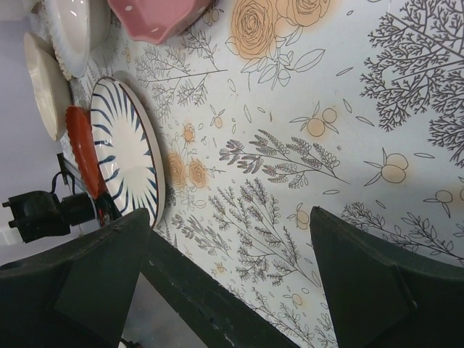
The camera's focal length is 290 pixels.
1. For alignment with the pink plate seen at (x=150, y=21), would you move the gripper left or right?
left
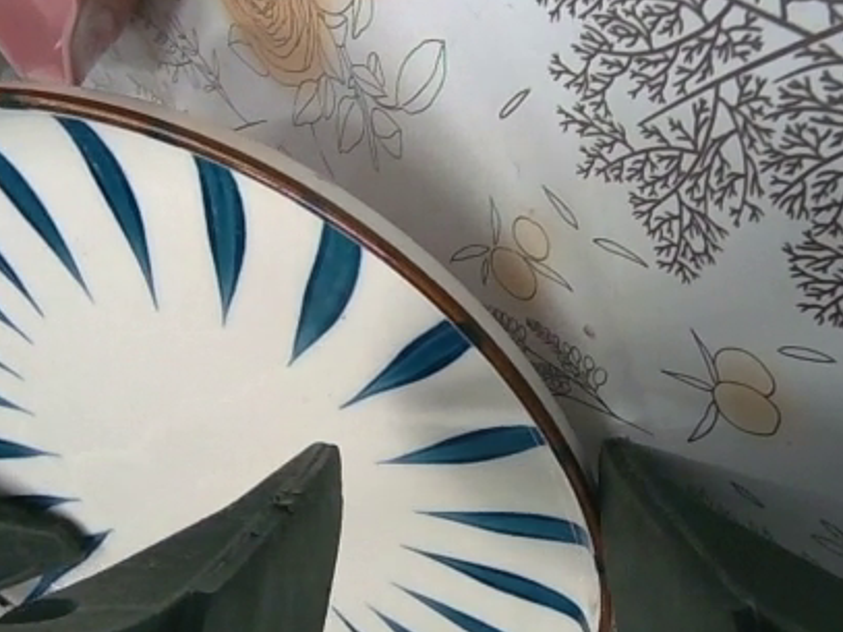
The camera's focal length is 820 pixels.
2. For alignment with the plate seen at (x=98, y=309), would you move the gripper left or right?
left
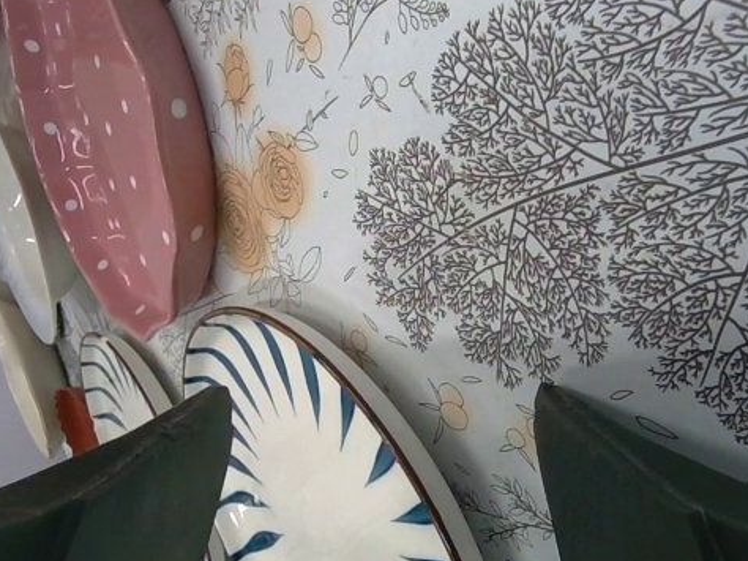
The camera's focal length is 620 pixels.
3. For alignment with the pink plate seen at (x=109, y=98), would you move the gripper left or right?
left
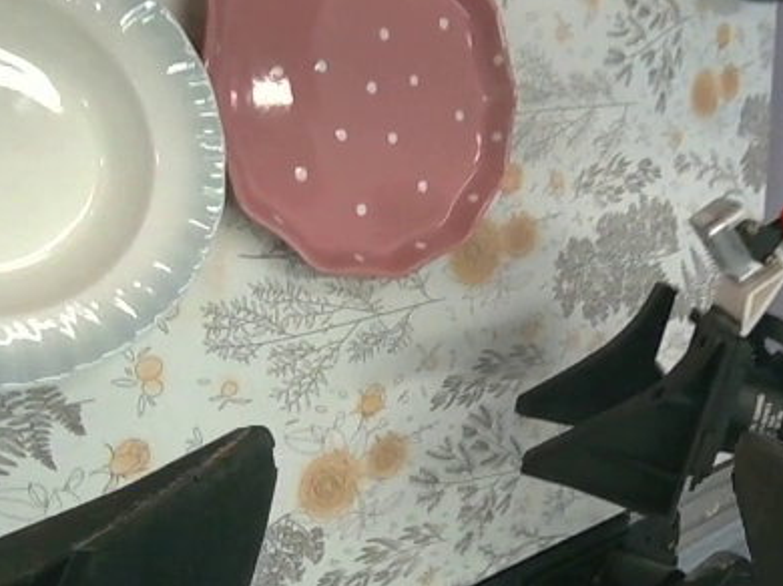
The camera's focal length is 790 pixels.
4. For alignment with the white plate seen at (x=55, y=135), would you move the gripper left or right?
left
